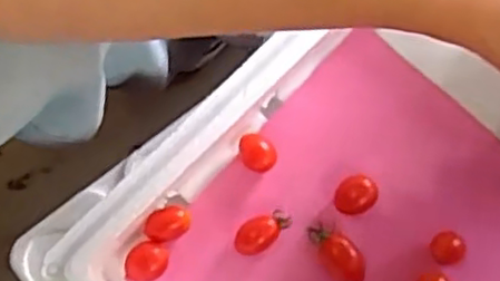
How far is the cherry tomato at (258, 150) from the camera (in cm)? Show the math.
Edges: (257, 133), (257, 172)
Actual size ≈ 2.5 cm
Apparent size = 172 − 133 = 39 px
Focal length ≈ 750 px
Depth = focal length × actual size / apparent size = 750 × 2.5 / 39 = 48.1 cm
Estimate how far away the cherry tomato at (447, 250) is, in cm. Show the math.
Edges: (429, 247), (466, 247)
Actual size ≈ 2.3 cm
Apparent size = 466 − 429 = 37 px
Depth = focal length × actual size / apparent size = 750 × 2.3 / 37 = 46.6 cm
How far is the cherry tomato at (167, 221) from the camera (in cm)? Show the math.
Edges: (144, 223), (191, 223)
Actual size ≈ 2.9 cm
Apparent size = 191 − 144 = 47 px
Depth = focal length × actual size / apparent size = 750 × 2.9 / 47 = 46.3 cm
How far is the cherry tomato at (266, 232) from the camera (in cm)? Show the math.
Edges: (239, 252), (281, 210)
Actual size ≈ 3.7 cm
Apparent size = √((281 − 239)² + (252 − 210)²) = 59 px
Depth = focal length × actual size / apparent size = 750 × 3.7 / 59 = 47.0 cm
